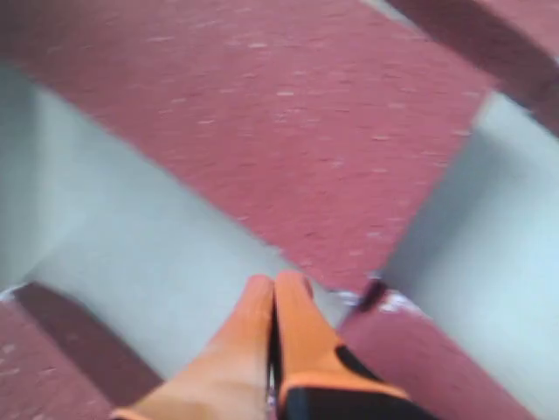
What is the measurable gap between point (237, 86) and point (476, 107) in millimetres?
100

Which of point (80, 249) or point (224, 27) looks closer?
point (224, 27)

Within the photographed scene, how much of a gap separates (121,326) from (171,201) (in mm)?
71

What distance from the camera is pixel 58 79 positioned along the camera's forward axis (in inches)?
7.64

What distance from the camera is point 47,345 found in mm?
186

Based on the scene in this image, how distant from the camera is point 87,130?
0.24 meters

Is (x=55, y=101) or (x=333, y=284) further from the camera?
(x=55, y=101)

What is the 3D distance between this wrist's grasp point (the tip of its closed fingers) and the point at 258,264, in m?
0.11

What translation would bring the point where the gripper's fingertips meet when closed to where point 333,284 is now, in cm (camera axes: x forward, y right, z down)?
(5.5, 2.3, 0.6)

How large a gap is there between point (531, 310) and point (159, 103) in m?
0.20

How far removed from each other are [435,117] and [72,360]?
0.609 feet

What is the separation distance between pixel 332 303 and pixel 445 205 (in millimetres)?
78

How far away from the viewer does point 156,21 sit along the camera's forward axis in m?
0.19

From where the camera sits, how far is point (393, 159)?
0.18m

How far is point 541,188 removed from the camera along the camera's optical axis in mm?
223

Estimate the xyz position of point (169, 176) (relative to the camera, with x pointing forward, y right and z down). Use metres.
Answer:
(0.236, -0.060, -0.008)

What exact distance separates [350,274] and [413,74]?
8.7cm

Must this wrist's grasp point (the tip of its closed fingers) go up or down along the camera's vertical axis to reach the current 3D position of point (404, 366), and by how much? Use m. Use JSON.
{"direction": "down", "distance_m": 0.037}

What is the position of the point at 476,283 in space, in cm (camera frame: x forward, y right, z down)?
(22.0, 10.0, 4.7)

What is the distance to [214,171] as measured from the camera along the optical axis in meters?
0.18

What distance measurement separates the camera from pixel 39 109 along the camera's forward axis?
243mm

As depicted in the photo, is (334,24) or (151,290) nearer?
(334,24)

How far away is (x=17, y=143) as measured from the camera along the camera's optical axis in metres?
0.24

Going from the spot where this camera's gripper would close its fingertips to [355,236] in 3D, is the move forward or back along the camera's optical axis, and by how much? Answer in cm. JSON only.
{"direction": "forward", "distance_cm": 5.7}

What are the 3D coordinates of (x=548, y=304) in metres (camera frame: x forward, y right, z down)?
(0.216, 0.134, 0.057)
